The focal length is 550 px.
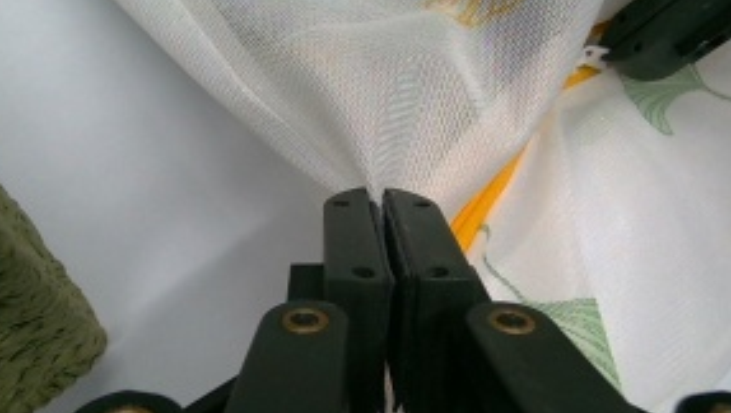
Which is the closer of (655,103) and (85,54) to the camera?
(85,54)

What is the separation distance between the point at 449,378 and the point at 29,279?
0.062 metres

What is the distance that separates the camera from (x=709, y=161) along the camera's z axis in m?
0.207

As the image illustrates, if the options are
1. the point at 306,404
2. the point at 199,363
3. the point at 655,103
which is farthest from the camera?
the point at 655,103

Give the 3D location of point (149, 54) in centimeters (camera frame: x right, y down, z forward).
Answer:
(-6.6, -4.6, 16.8)

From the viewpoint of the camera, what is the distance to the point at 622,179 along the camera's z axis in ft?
0.634

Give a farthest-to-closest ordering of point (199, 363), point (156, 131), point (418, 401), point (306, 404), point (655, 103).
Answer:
point (655, 103)
point (156, 131)
point (199, 363)
point (418, 401)
point (306, 404)

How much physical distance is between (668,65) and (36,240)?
7.82 inches

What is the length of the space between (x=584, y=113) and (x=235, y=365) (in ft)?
0.478

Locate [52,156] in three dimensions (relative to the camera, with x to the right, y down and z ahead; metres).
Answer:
(-0.085, -0.014, 0.147)

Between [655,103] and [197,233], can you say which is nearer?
[197,233]

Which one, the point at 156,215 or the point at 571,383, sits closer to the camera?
the point at 571,383

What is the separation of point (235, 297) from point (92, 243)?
1.56 inches

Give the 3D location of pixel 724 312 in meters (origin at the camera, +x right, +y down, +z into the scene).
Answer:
(0.116, 0.034, 0.182)

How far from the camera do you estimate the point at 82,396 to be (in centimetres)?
12.4

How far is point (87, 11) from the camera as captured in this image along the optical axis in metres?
0.169

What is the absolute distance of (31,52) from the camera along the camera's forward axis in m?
0.159

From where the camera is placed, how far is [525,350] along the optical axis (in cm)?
6.7

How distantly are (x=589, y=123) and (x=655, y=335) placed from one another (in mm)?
74

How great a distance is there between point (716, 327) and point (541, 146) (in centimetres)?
8.0

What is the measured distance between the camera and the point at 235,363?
0.137 m

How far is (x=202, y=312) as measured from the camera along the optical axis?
0.460ft

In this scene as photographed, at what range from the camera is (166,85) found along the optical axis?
166 mm
